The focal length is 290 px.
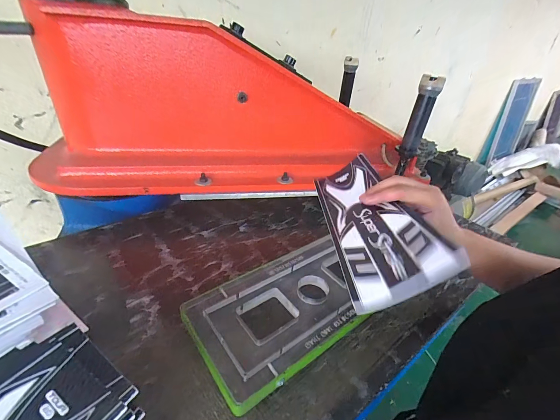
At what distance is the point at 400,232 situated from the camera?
0.28m

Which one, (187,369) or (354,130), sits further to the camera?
(354,130)

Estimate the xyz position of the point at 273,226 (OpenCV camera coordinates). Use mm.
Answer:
(-12, 30, 525)

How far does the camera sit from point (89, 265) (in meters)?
0.41

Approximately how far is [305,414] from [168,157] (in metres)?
0.45

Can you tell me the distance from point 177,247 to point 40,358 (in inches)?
10.15

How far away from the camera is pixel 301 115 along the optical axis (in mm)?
548

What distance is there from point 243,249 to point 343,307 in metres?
0.18

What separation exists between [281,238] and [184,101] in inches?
12.08

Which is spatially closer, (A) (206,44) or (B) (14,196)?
(A) (206,44)

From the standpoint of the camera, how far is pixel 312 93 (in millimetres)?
521

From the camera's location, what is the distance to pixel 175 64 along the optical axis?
0.47 metres

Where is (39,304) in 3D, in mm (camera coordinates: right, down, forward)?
(-245, 96, 291)

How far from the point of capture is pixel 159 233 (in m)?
0.49

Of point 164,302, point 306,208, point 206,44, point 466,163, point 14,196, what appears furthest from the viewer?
point 466,163

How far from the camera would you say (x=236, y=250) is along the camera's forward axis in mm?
462

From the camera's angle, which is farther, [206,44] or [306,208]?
[306,208]

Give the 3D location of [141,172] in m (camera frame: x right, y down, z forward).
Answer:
(-0.241, -0.066, 0.499)

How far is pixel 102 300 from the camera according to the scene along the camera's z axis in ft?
1.19

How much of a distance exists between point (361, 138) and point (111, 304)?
53.0 centimetres

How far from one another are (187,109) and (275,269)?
1.140ft

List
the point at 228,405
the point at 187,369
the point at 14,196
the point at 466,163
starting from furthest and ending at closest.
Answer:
the point at 466,163 → the point at 14,196 → the point at 187,369 → the point at 228,405

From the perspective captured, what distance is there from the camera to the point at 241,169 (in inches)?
21.09
